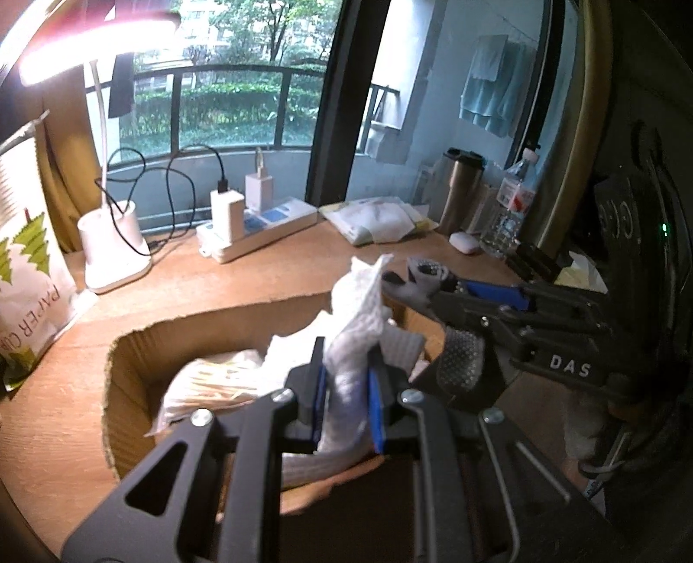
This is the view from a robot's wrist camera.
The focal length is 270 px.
The spot at pixel (291, 134) and the white cloth near (360, 311) sit about 53.4 cm from each other.
The distance from the spot at pixel (139, 311) to the cardboard box near (130, 368) is 11.5 cm.
Along the camera's viewing axis, the cardboard box near (130, 368) is 13.9 cm out.
In camera coordinates, the white cloth near (360, 311) has a depth of 10.5 cm.
